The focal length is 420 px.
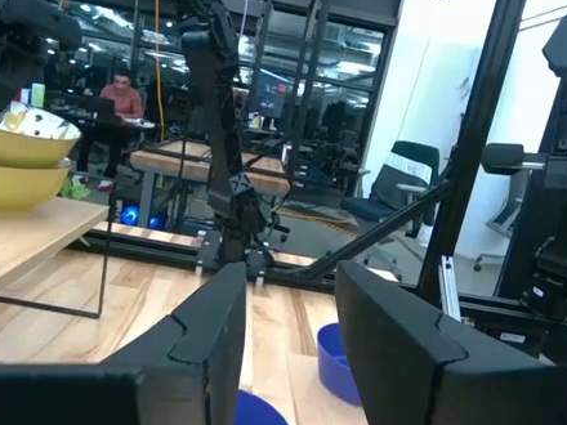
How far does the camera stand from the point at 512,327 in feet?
2.713

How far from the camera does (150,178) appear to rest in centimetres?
230.0

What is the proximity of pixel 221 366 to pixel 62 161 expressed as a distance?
396 millimetres

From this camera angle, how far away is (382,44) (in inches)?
158.73

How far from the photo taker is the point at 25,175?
0.356m

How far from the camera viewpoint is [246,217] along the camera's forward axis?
713 millimetres

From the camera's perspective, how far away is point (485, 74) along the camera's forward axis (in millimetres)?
693

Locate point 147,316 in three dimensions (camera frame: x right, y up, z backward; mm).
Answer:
(-190, -144, -570)

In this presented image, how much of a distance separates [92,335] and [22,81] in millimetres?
301

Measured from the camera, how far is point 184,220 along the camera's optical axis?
302.6cm

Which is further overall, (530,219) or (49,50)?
(530,219)

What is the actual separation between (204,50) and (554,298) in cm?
78.0

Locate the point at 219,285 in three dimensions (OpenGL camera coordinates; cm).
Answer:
(-1.4, -1.6, -8.9)

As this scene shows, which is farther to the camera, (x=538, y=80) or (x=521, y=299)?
(x=538, y=80)

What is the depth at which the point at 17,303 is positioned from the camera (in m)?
0.527

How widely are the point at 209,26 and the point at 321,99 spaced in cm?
362.7

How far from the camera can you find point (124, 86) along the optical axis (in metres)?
3.629

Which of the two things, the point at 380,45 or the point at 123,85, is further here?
the point at 380,45

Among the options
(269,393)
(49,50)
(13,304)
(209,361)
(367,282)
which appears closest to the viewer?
(209,361)

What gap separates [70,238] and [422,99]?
4063 millimetres

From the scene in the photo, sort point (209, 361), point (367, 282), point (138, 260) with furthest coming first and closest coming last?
point (138, 260), point (367, 282), point (209, 361)

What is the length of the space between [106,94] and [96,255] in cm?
332.4

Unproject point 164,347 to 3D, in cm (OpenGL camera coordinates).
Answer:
(-1.8, -2.0, -6.2)
